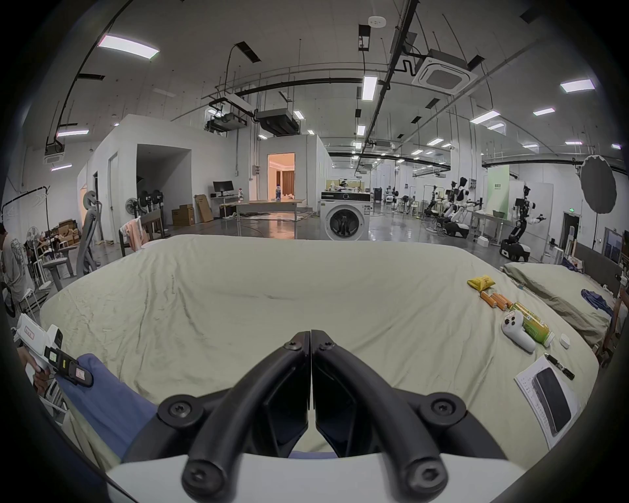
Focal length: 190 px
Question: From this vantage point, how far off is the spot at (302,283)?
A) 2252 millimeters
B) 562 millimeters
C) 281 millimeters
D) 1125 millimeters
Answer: B

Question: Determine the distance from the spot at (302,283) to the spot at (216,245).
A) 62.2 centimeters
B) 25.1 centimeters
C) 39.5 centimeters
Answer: A

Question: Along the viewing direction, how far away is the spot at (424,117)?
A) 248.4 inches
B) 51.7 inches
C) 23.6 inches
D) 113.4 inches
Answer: A

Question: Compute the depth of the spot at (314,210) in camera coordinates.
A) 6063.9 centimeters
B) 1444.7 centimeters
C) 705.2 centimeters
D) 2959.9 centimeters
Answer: C

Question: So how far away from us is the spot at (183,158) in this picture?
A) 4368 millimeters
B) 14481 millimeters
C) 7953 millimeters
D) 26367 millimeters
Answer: A

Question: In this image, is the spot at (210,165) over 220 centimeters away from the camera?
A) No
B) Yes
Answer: B

